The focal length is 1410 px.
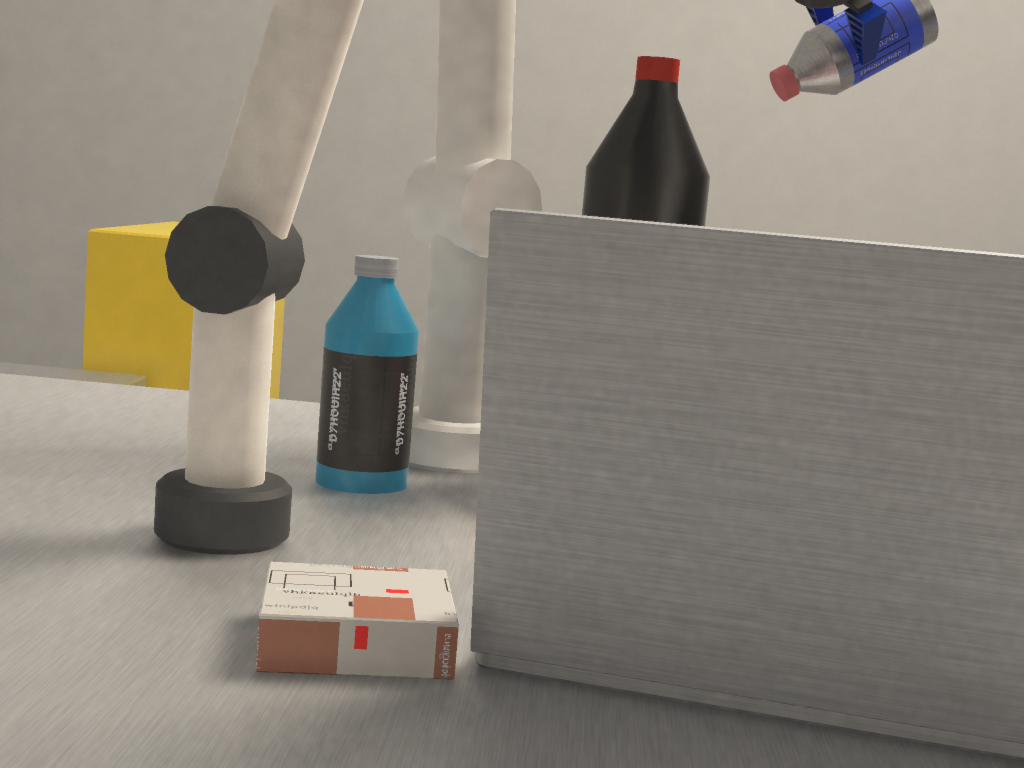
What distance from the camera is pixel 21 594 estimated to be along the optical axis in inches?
27.22

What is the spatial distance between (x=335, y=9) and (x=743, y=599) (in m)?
0.383

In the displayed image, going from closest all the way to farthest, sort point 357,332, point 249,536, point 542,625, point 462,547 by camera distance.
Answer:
point 542,625 → point 249,536 → point 462,547 → point 357,332

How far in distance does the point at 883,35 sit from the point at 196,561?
80.2 centimetres

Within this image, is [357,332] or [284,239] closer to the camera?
[284,239]

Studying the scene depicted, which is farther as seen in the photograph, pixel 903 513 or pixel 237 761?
pixel 903 513

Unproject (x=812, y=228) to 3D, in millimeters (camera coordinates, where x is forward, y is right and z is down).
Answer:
(4202, 895, -463)

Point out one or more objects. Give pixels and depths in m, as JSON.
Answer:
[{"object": "laptop", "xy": [756, 474], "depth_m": 0.583}, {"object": "box", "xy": [357, 621], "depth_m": 0.615}]

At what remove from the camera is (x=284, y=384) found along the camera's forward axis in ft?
14.448

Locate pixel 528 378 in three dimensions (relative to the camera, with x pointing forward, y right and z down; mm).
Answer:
(599, 7, -2)

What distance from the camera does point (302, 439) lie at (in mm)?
1129

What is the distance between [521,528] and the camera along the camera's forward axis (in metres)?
0.617

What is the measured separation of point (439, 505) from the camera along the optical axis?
0.947 metres

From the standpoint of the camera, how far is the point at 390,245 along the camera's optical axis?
431.5 cm

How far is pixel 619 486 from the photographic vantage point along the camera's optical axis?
60.0cm

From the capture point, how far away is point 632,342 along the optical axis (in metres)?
0.583

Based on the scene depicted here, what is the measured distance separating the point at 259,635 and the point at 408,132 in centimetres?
375.9

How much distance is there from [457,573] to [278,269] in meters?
0.197
